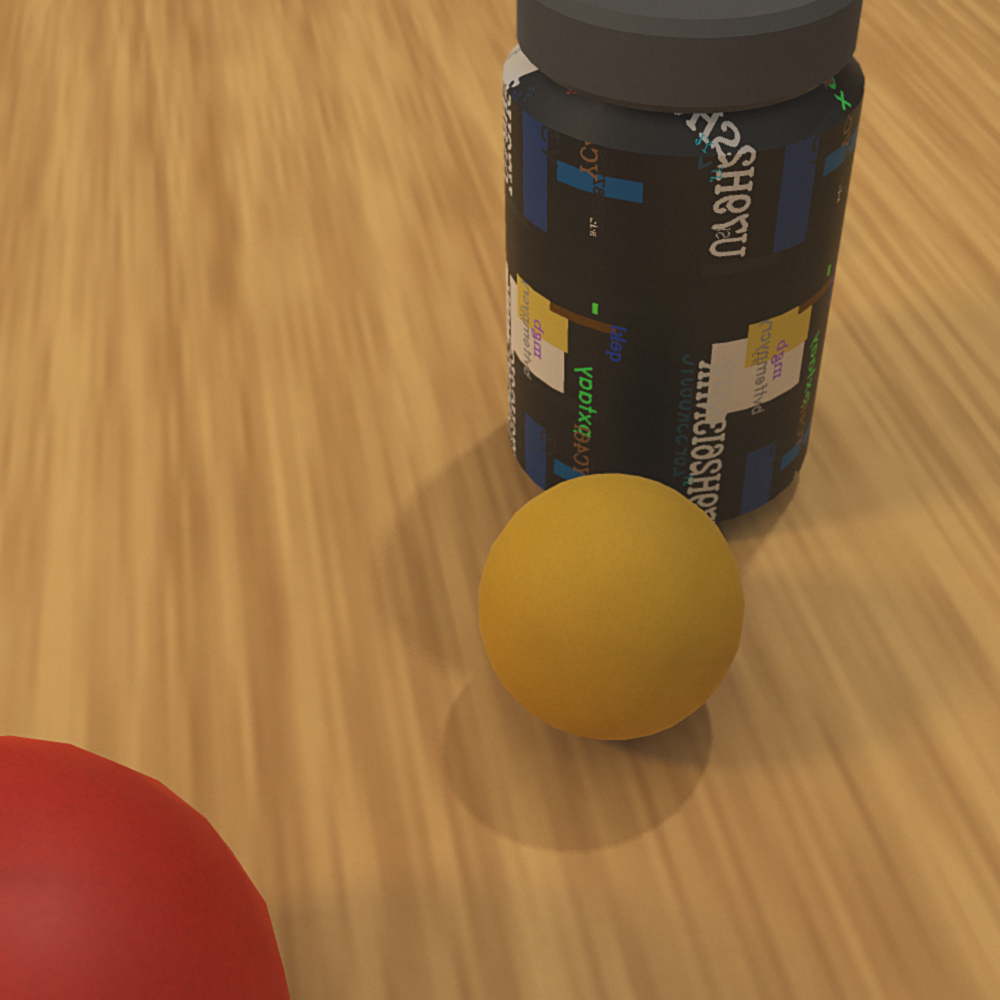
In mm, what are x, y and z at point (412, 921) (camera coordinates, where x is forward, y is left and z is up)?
(215, 13, -64)

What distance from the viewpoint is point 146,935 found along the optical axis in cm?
14.6

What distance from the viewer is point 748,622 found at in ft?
0.855

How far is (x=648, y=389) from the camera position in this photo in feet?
0.822

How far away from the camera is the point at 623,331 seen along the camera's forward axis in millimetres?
244

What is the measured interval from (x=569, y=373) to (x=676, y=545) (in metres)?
0.052

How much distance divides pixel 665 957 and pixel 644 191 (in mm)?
118

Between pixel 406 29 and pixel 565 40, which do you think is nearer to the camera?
pixel 565 40

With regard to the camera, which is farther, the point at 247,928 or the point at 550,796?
the point at 550,796

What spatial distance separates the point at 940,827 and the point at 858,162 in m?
0.223

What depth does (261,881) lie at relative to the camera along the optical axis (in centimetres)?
22.1

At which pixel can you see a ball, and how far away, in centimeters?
[611, 607], 21.2 centimeters

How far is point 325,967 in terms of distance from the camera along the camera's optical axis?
209 millimetres

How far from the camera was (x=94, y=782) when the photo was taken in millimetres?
160

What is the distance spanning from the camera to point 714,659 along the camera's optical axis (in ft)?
0.720

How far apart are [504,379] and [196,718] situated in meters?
0.111

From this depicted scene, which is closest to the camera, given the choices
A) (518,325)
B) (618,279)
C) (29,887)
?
(29,887)

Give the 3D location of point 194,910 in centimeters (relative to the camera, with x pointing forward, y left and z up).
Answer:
(15.3, 3.3, -4.4)
